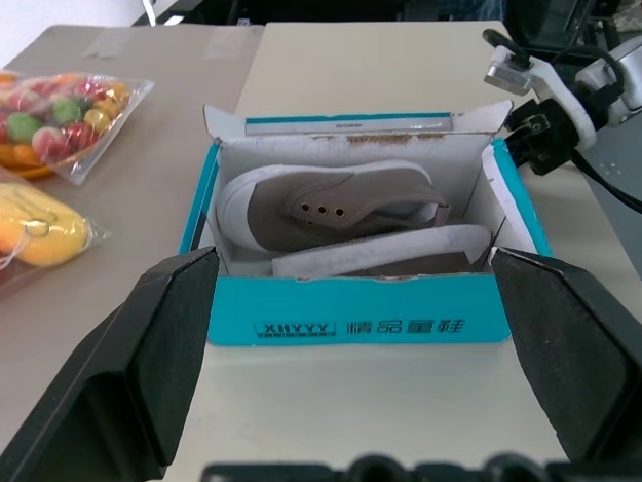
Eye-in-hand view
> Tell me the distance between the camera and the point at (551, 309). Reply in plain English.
Looks like 76 millimetres.
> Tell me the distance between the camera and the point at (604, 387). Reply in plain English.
Looks like 62 millimetres.
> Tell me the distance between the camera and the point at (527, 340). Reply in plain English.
Looks like 86 millimetres.
